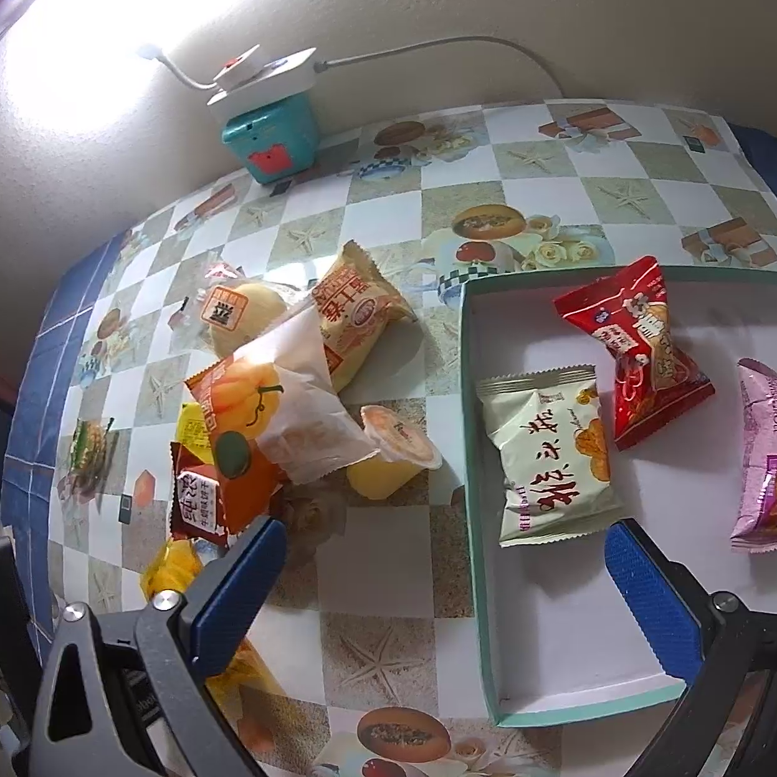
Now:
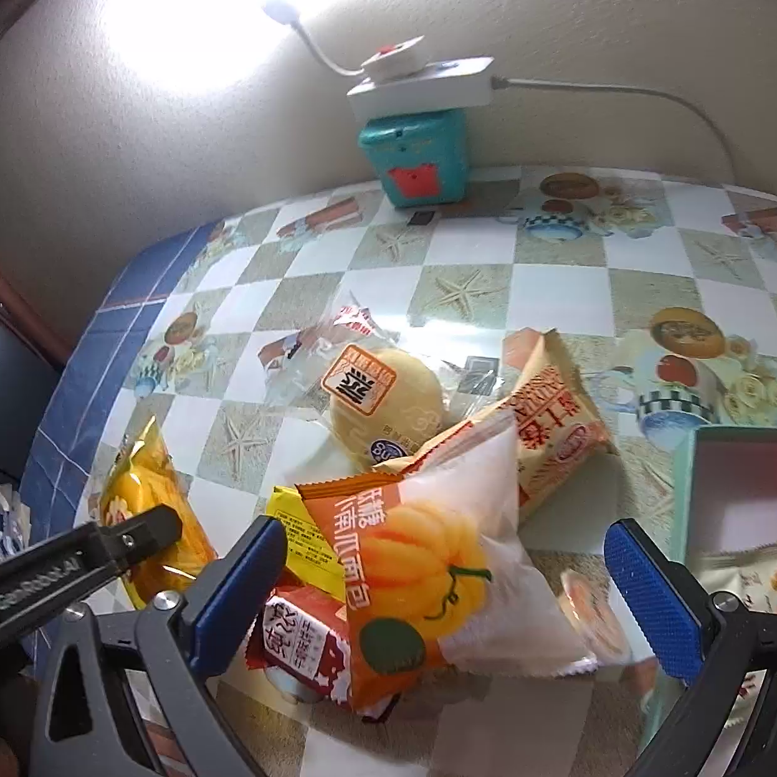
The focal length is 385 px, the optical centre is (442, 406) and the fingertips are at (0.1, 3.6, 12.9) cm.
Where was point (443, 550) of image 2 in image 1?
[253, 379]
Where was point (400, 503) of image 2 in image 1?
[233, 362]
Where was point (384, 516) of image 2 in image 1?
[225, 372]
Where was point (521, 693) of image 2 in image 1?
[371, 524]
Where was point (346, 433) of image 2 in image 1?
[221, 349]
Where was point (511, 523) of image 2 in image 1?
[314, 368]
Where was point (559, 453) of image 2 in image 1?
[355, 320]
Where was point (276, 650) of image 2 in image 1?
[189, 517]
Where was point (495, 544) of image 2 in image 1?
[289, 372]
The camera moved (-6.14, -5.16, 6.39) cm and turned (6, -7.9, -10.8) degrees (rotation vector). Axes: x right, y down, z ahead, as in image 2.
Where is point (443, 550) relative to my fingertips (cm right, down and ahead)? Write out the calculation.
In image 1: (253, 379)
Lens distortion: too large to triangulate
Depth by eye ≈ 10.8 cm
Right of the camera ≈ 0.0 cm
Down from the camera ≈ 4.2 cm
Offset = (right, down, depth) − fingertips = (0.0, 4.2, 10.8) − (0.1, 3.6, 12.9) = (-0.1, 0.6, -2.1) cm
If I closed now, would that point be between the fingertips? yes
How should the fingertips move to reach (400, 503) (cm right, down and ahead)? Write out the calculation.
In image 1: (233, 362)
Lens distortion: too large to triangulate
Depth by eye ≈ 11.8 cm
Right of the camera = (x − centre x) × depth ÷ focal length = (400 − 442) × 11.8 ÷ 385 = -1.3 cm
Down from the camera = (y − centre y) × depth ÷ focal length = (503 − 406) × 11.8 ÷ 385 = 3.0 cm
Offset = (right, down, depth) − fingertips = (-1.3, 3.0, 11.8) − (0.1, 3.6, 12.9) = (-1.4, -0.6, -1.1) cm
If I closed now, would that point be between the fingertips? yes
